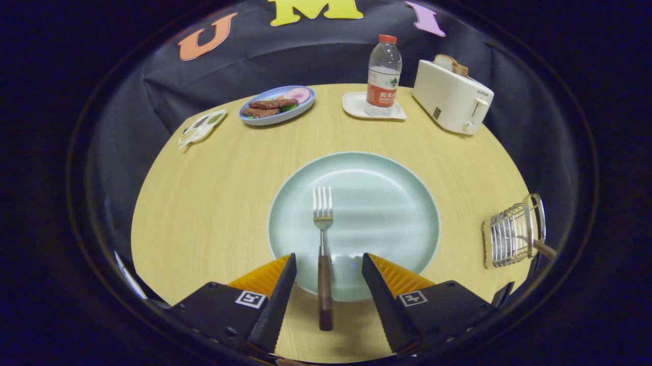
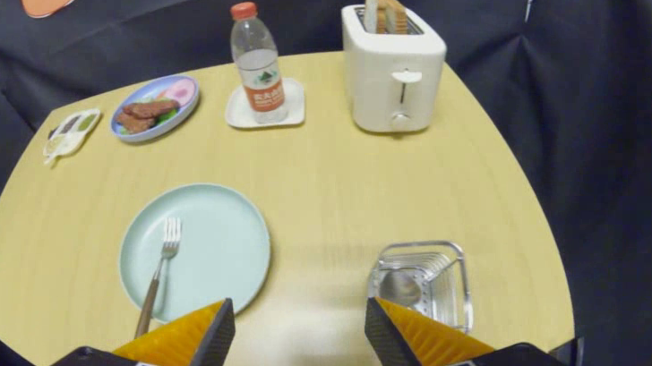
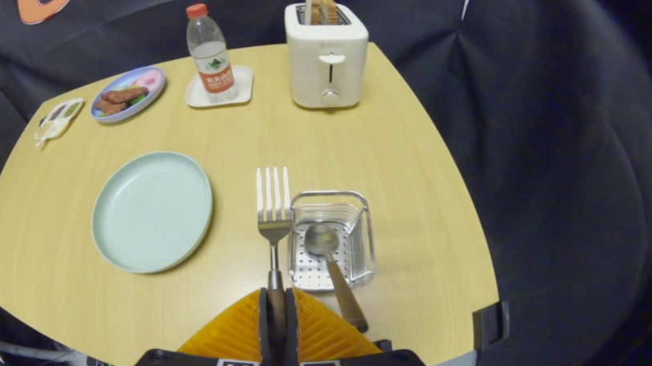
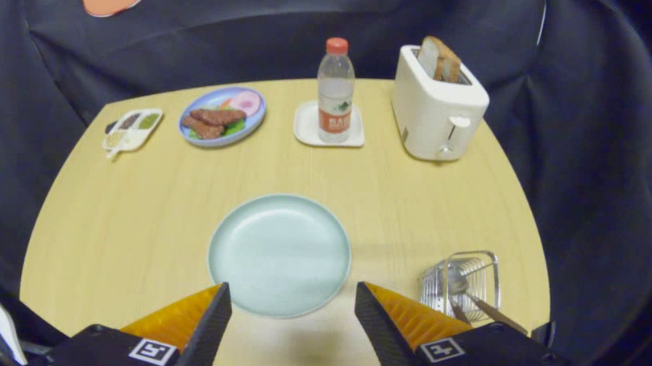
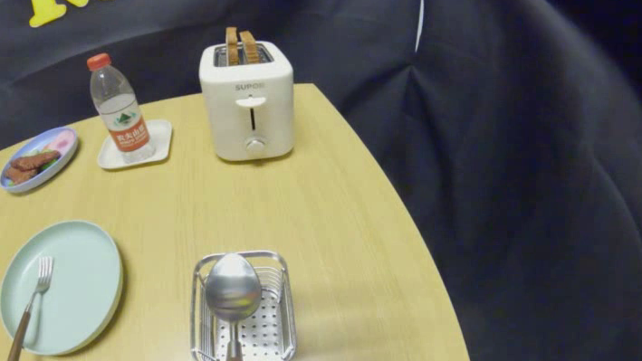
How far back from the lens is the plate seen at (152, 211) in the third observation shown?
313 millimeters
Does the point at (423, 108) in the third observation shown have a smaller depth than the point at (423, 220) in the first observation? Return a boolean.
False
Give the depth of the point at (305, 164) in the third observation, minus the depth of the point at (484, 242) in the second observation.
66 millimeters
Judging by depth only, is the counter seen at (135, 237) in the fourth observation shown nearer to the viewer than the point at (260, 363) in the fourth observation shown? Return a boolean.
False
